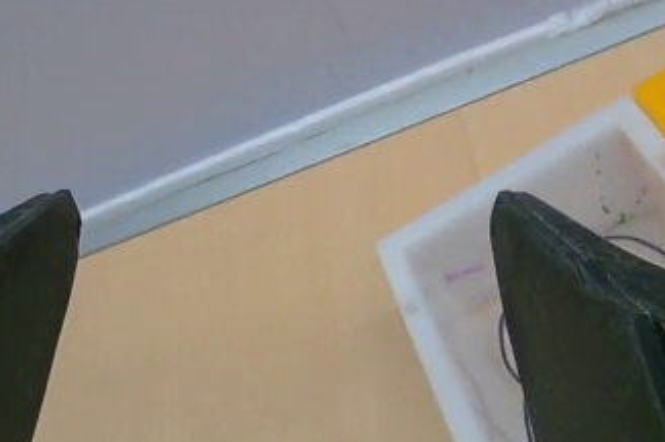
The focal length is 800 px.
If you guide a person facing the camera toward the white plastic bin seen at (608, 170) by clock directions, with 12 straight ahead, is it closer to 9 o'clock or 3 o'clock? 9 o'clock
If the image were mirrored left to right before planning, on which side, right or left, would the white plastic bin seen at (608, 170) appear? left
